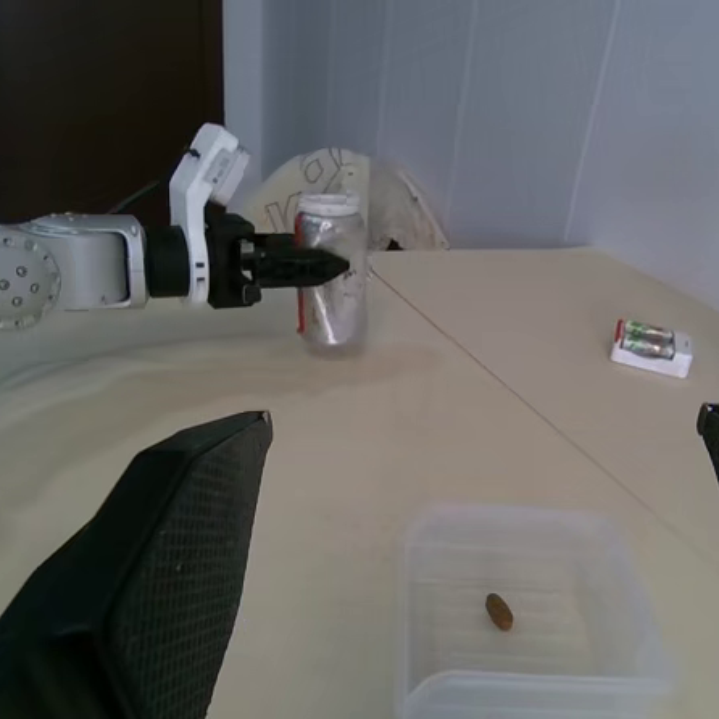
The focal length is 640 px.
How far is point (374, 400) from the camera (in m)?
0.475
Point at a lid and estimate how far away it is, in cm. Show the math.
Pixel: (329, 205)
Opposite edges: (298, 206), (358, 204)
Apparent size = √((358 − 298)² + (206 − 204)²) = 60 px
True size ≈ 4.4 cm
Distance from the camera = focal length × true size / apparent size = 640 × 4.4 / 60 = 46.9 cm
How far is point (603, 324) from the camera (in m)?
0.686
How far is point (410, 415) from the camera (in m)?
0.464
